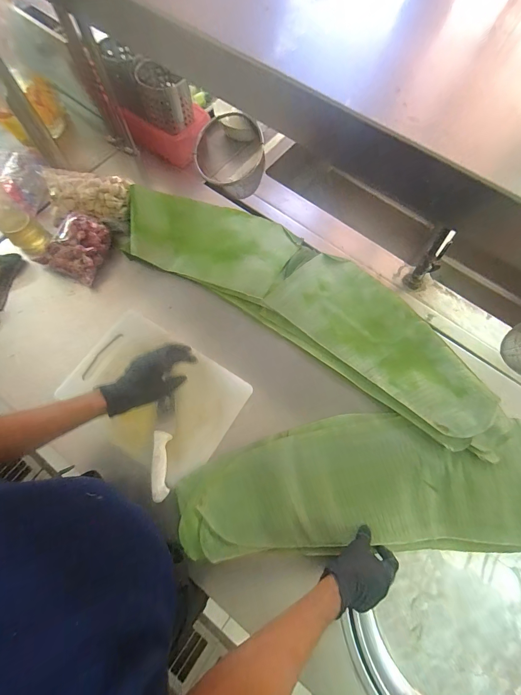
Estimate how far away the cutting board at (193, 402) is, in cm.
61.8
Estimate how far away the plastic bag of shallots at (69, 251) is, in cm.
70.3
